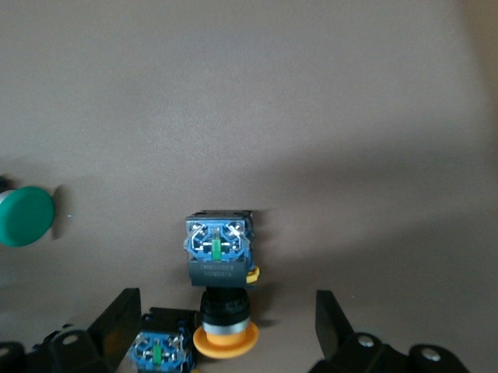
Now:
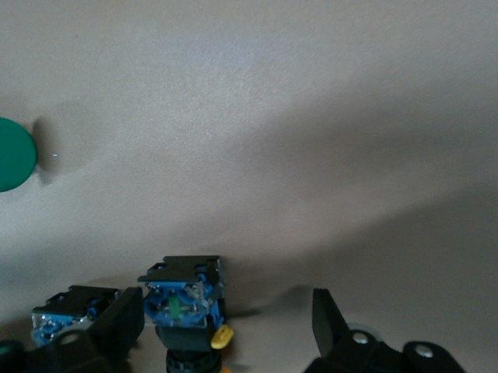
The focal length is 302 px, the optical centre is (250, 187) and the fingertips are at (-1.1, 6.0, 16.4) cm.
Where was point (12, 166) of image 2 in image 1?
[35, 225]
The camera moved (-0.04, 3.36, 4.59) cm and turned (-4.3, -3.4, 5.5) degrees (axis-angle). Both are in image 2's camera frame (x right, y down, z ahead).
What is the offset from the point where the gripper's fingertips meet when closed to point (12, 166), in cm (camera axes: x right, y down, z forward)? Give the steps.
Match in image 1: (35, 225)
Lens distortion: small
With the camera's turn undone = (35, 225) rotated by (4.3, 3.4, -5.5) degrees = (66, 220)
Disparity in x = 66 - 12 = 54 px
Pixels from centre = 66 - 250 = -184 px
Depth = (focal length × move right - pixels from centre × move ahead) / disparity = (302 × (-0.04) - (-184) × 4.59) / 54 = (-12.08 - (-844.56)) / 54 = 832.48 / 54 = 15.4 cm
Right of the camera ≈ -12.3 cm
Down from the camera ≈ -1.1 cm
From the fingertips = (right, down, depth) - fingertips = (-12.3, -1.1, 15.4) - (-1.1, 6.0, 16.4) = (-11.2, -7.1, -1.0) cm
Between the fingers? no
